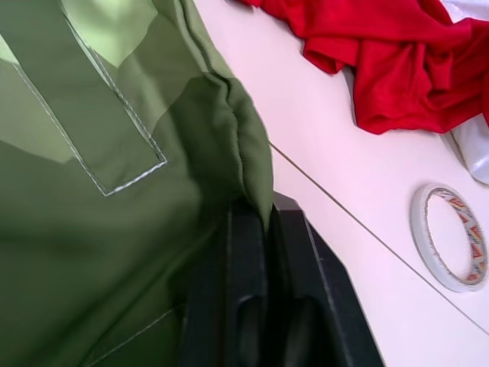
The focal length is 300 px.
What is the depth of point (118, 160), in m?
0.103
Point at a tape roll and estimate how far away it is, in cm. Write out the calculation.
Pixel: (472, 282)
Endpoints: (429, 185), (468, 291)
Size in the image = √((468 - 429)² + (291 - 185)²) = 113 px
Real size ≈ 9.3 cm
Depth = focal length · real size / size in the image = 300 · 9.3 / 113 = 24.7 cm
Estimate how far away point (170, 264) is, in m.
0.092
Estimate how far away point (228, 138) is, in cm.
8.9
